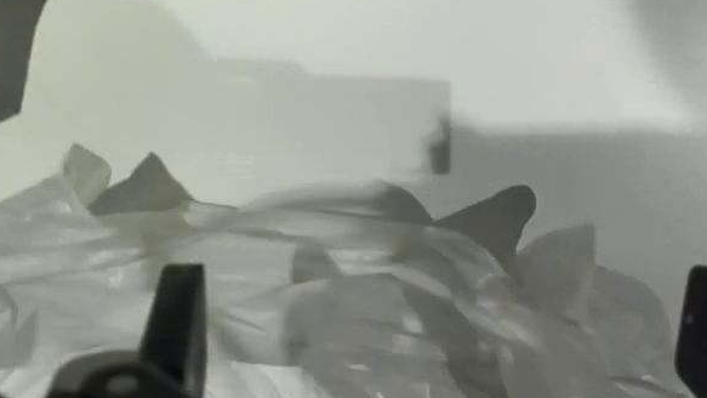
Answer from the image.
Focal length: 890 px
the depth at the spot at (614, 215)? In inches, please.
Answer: It's 11.4 inches away.
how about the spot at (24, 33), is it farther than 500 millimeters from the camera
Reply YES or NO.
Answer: NO
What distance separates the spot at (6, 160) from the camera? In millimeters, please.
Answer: Roughly 294 millimeters from the viewpoint.
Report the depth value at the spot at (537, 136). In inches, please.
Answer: Around 11.2 inches.
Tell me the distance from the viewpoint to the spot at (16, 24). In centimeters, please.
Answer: Looks like 28.1 centimeters.
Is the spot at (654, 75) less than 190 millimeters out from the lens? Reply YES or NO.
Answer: NO
